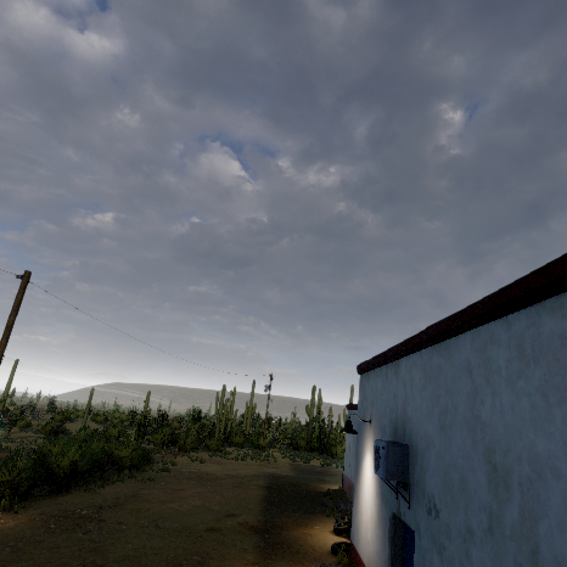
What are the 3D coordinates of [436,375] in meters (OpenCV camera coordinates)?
(2.20, 1.33, 5.42)

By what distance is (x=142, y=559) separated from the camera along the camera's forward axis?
31.1 ft

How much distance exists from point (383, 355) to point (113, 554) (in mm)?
8099

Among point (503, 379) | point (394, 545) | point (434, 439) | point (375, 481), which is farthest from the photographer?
point (375, 481)

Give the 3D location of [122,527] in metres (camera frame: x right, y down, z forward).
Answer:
(-4.66, 7.19, 11.80)

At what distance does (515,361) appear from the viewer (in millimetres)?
3552

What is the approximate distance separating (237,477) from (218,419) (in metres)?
34.0

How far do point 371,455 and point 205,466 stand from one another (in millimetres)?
20822

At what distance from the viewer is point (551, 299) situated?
313 centimetres

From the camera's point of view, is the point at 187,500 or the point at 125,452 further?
the point at 125,452

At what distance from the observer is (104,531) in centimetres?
1143

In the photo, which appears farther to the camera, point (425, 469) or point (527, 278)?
point (425, 469)

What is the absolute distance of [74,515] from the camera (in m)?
12.9

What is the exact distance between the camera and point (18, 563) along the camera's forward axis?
894 centimetres

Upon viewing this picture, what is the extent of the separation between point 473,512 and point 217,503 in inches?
541

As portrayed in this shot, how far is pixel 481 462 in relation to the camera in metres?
3.96

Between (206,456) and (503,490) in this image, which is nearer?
(503,490)

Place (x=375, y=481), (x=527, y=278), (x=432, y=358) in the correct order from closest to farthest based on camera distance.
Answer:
(x=527, y=278)
(x=432, y=358)
(x=375, y=481)

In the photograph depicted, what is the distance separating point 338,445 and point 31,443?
94.7ft

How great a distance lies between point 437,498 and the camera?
4920 mm

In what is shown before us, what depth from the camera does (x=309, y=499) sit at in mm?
17466

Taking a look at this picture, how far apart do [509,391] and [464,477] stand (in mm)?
1356

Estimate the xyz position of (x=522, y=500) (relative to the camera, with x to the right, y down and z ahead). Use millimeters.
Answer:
(2073, 1886, 3221)
